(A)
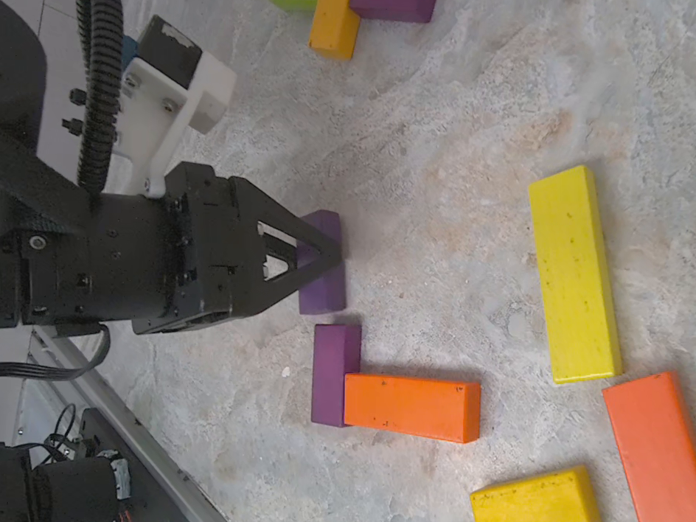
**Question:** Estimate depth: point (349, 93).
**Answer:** Maybe 36.0 cm.

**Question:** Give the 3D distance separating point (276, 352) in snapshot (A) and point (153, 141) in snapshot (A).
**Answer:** About 15.1 cm, straight-line.

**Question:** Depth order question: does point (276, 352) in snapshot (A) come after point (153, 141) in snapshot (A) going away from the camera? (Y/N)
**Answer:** Y.

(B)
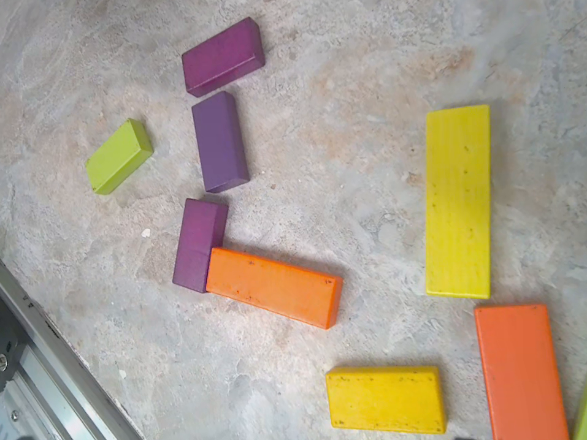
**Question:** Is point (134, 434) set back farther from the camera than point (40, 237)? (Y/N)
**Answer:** N.

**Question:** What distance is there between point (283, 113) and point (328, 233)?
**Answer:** 8.4 cm or so.

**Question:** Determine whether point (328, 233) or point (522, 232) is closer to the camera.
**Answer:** Should be point (522, 232).

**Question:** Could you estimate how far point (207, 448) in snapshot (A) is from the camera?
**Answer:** Point (207, 448) in snapshot (A) sits about 44.2 cm away.

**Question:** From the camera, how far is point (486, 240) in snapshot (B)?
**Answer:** Looks like 21.8 cm.

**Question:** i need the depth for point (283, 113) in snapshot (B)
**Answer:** I'd estimate 28.5 cm.

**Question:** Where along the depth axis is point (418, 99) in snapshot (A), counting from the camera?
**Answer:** That's 31.4 cm.

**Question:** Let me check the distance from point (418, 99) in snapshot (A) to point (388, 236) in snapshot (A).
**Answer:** Somewhere around 8.0 cm.

